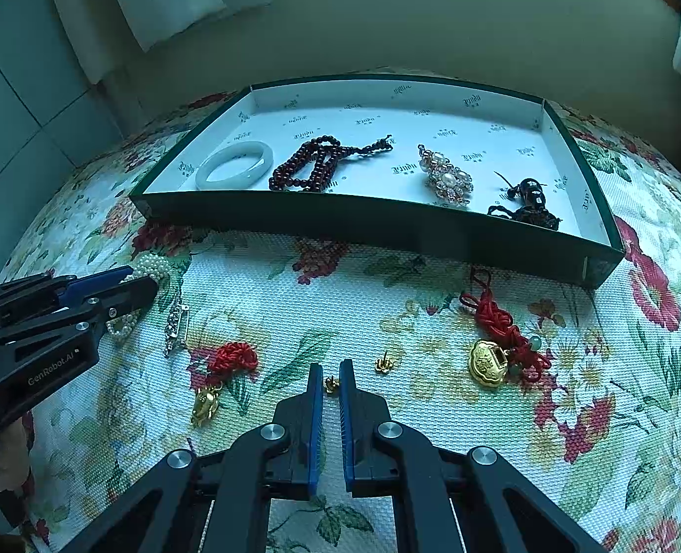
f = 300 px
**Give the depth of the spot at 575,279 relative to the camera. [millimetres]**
132

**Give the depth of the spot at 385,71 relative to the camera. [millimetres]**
370

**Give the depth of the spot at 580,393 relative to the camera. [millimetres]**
102

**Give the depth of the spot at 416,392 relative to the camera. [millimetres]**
119

